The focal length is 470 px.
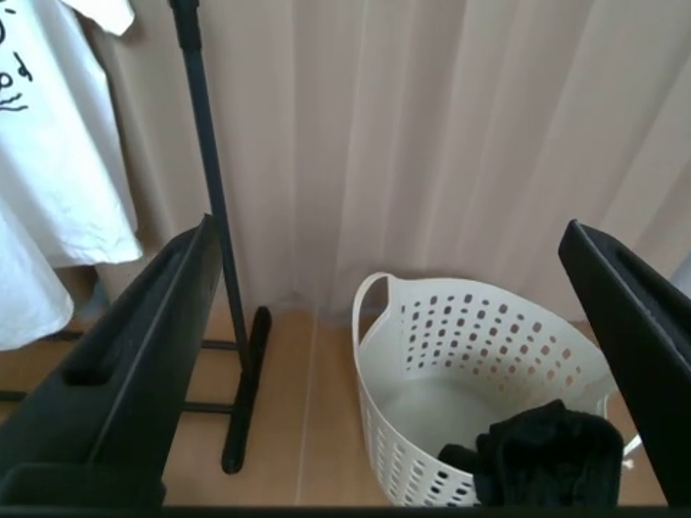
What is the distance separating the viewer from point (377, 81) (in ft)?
2.595

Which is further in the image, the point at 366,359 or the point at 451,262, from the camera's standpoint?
the point at 451,262

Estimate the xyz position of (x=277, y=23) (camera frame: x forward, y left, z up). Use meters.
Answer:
(0.778, 0.113, 0.391)

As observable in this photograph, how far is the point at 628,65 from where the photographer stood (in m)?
0.756

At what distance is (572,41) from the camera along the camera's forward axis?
2.400ft

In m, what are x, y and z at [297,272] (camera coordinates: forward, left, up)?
(1.205, 0.122, -0.035)

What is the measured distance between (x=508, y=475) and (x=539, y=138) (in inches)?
23.13

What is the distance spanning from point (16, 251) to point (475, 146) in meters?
0.771

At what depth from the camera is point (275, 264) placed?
114.3 centimetres

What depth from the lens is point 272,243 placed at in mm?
1092

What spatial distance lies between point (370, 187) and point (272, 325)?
0.479 metres

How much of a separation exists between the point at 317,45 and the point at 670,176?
72.9 cm

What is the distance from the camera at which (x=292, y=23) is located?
78.7 cm

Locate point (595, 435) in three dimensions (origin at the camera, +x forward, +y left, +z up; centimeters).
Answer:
(62.4, -33.9, -23.9)

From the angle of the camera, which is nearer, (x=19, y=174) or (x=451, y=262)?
(x=19, y=174)

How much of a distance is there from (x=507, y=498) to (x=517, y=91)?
0.638m

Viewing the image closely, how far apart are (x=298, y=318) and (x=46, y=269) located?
2.040 feet

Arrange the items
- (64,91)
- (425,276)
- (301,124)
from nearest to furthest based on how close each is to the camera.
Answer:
(64,91)
(301,124)
(425,276)

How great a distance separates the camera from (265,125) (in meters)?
0.883

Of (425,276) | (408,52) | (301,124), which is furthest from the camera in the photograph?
(425,276)

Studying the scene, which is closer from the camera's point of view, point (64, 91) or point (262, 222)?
point (64, 91)

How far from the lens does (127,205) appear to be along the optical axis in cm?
87.8

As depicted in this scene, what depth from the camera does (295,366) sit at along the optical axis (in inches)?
44.58
